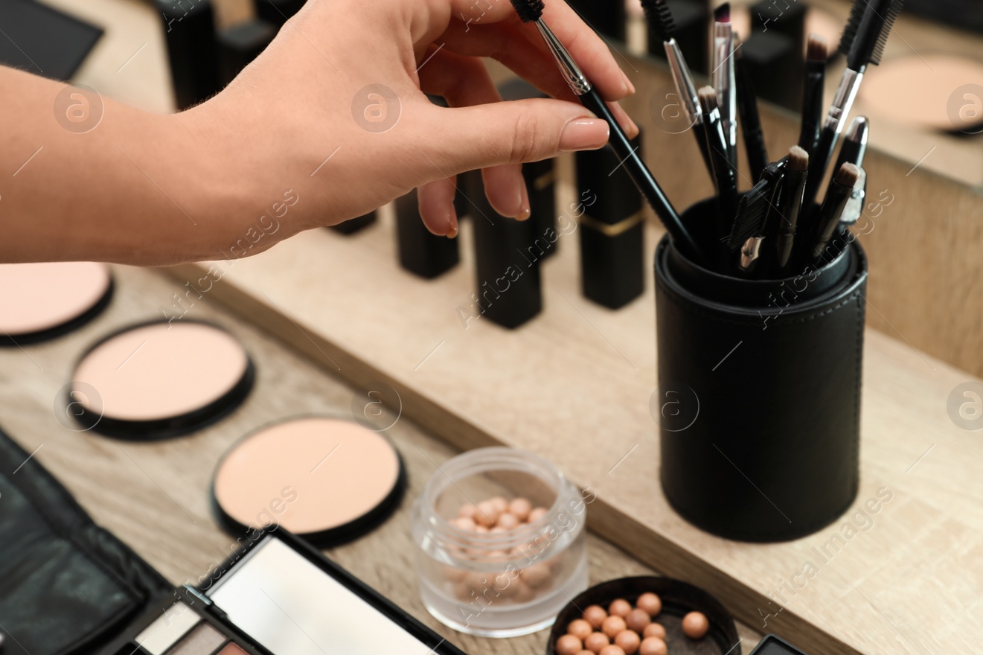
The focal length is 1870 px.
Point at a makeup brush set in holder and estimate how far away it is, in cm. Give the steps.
Location: (753, 281)
Edge pixels: (725, 5), (772, 539)
Size in pixels = √((772 − 725)² + (539 − 5)²) = 536 px
Physical size ≈ 16.9 cm
Depth = focal length × physical size / size in pixels = 1870 × 16.9 / 536 = 59.0 cm
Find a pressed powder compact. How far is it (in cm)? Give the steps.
Location: (309, 480)
Edge pixels: (211, 487), (404, 475)
Size in pixels = √((404 − 211)² + (487 − 475)²) = 193 px
Physical size ≈ 7.1 cm
Depth = focal length × physical size / size in pixels = 1870 × 7.1 / 193 = 68.8 cm
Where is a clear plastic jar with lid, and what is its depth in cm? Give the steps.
Location: (501, 543)
Edge pixels: (495, 636), (503, 448)
Size in pixels = √((503 − 495)² + (636 − 448)²) = 188 px
Physical size ≈ 6.4 cm
Depth = focal length × physical size / size in pixels = 1870 × 6.4 / 188 = 63.7 cm
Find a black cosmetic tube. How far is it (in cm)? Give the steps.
Location: (610, 229)
Edge pixels: (602, 148), (618, 307)
Size in pixels = √((618 − 602)² + (307 − 148)²) = 160 px
Physical size ≈ 6.2 cm
Depth = focal length × physical size / size in pixels = 1870 × 6.2 / 160 = 72.5 cm
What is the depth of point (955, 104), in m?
0.677
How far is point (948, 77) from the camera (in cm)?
68.3
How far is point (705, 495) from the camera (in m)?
0.624
